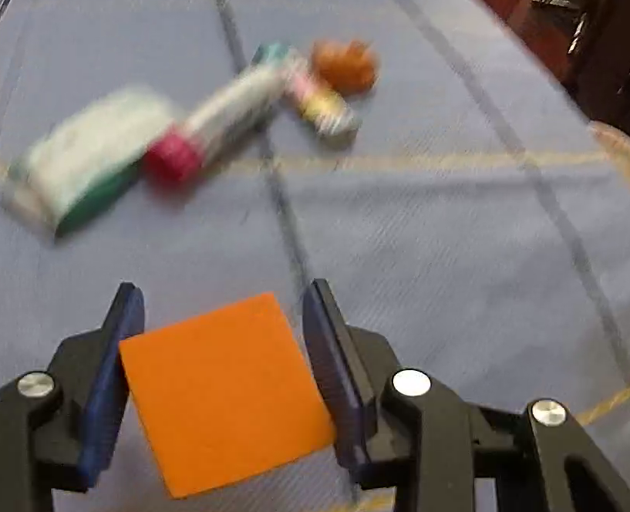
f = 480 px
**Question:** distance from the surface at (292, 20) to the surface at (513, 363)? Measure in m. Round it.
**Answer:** 0.26 m

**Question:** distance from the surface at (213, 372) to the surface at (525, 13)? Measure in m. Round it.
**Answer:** 2.15 m

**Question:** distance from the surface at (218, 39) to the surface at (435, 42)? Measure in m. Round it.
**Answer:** 0.17 m

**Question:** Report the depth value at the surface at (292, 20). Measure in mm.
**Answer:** 307 mm

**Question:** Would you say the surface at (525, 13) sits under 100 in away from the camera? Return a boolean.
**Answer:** true

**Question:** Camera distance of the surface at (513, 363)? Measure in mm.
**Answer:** 200 mm

